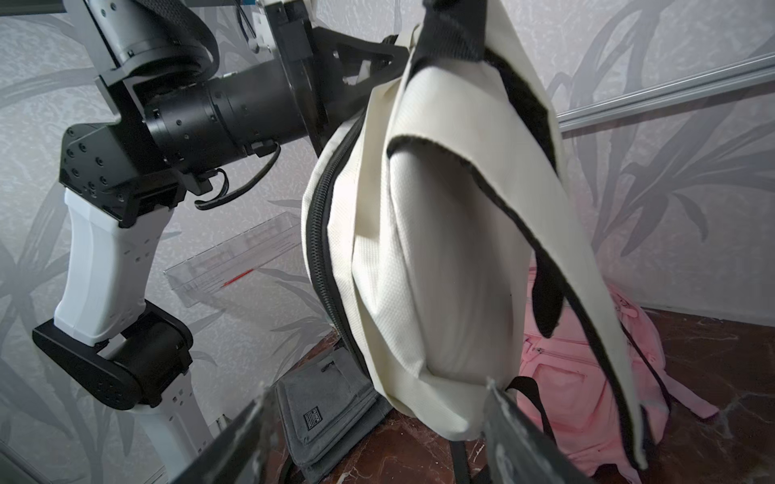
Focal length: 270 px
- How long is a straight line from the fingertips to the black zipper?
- 57 mm
